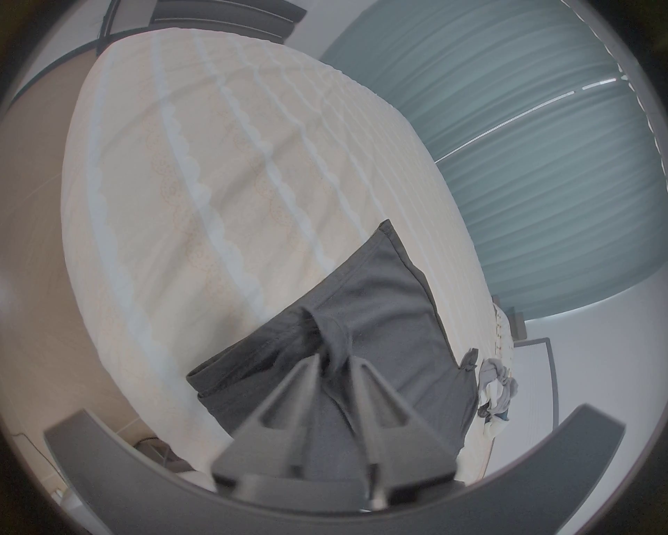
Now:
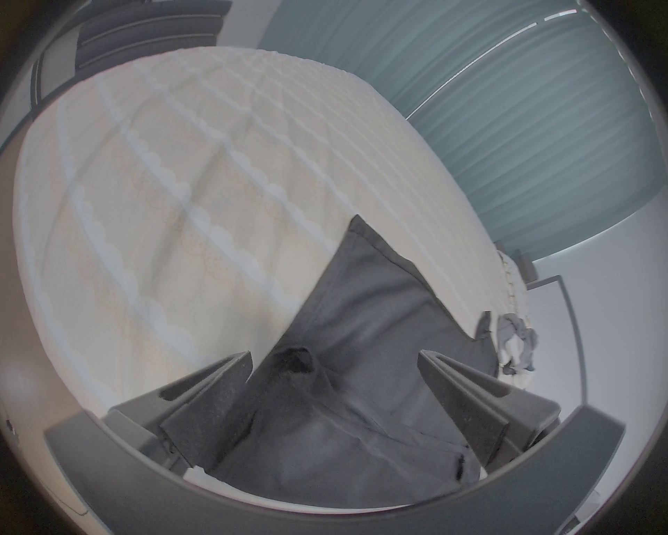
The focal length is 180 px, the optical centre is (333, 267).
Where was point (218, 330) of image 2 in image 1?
[266, 260]
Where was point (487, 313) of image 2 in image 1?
[475, 350]
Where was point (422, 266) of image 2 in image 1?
[428, 283]
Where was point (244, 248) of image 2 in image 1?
[302, 208]
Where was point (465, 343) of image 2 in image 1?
[452, 366]
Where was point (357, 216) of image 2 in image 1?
[387, 221]
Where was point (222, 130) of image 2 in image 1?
[299, 119]
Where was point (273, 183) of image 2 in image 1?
[331, 172]
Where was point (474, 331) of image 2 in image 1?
[460, 360]
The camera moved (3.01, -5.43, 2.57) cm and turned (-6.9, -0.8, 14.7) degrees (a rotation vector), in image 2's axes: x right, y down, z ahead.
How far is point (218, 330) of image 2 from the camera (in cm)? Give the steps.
Same point in image 1: (266, 260)
Lens distortion: too large to triangulate
Depth ≈ 11.3 cm
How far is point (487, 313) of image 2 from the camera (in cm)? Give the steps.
Same point in image 1: (475, 350)
Lens distortion: too large to triangulate
Depth ≈ 41.0 cm
